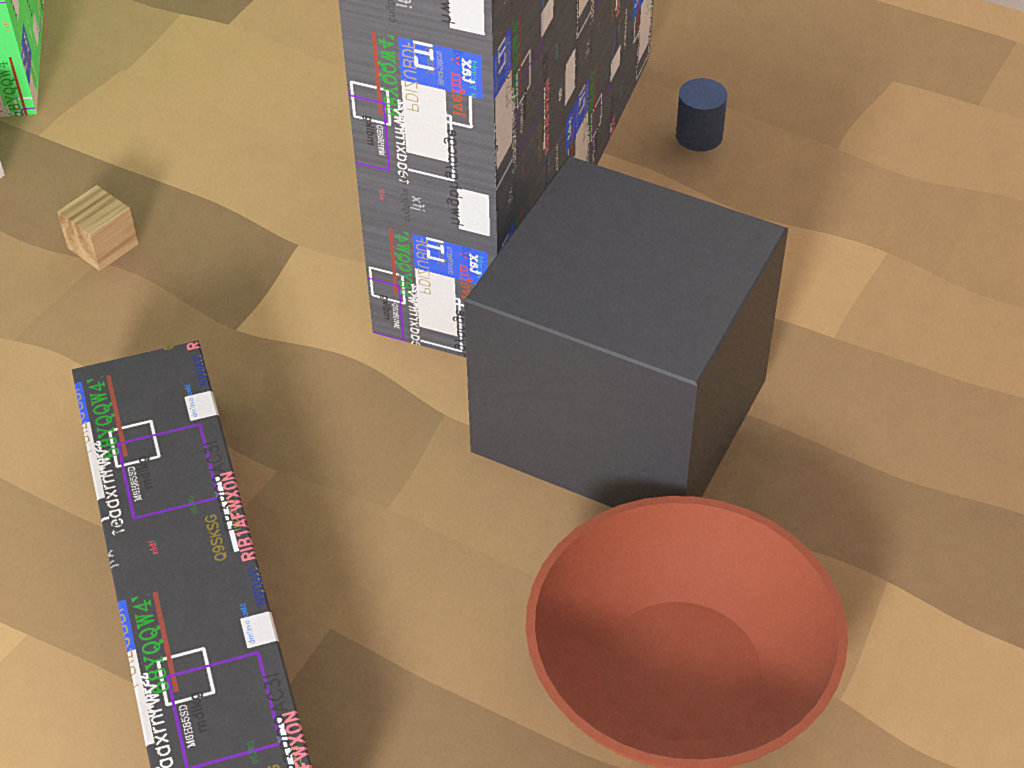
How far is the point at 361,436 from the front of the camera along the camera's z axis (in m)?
0.655

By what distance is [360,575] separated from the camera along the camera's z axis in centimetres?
61.4

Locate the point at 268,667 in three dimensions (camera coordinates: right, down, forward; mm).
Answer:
(-76, 88, 548)

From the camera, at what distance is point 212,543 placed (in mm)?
579

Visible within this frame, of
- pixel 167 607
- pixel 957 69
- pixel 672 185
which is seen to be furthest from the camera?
pixel 957 69

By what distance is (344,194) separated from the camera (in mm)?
741

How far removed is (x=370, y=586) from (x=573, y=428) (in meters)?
0.089

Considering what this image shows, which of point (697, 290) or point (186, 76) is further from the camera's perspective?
point (186, 76)

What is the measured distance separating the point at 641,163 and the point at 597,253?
0.530ft

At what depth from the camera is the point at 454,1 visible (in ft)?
1.808

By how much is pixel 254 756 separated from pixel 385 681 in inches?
2.72

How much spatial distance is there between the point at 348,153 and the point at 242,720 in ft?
0.986

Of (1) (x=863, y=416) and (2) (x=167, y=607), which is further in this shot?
(1) (x=863, y=416)

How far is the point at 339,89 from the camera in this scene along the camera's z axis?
2.578ft

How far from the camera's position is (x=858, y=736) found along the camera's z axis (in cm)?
57.0

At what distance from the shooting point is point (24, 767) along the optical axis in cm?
56.6

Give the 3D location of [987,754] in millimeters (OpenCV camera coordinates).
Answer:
(153, 119, 566)
